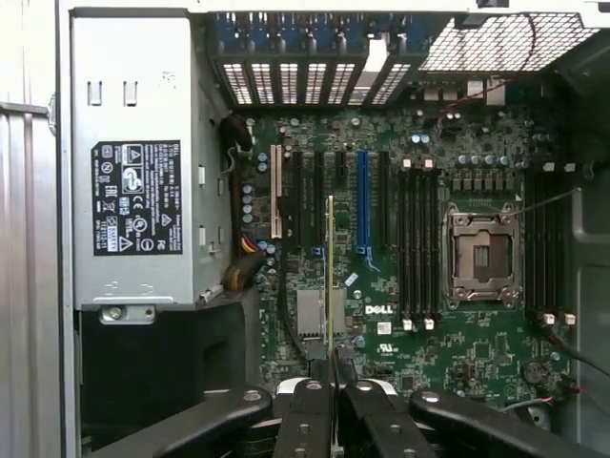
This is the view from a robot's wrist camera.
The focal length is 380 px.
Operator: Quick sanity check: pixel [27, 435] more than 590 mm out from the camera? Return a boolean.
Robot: False
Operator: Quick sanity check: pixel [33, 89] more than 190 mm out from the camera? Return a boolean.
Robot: True
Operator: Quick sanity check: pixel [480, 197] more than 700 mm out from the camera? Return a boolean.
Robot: False
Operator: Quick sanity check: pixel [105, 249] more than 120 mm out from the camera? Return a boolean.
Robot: True
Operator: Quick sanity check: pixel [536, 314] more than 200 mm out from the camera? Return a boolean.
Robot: True
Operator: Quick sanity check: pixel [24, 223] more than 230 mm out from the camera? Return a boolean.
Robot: True
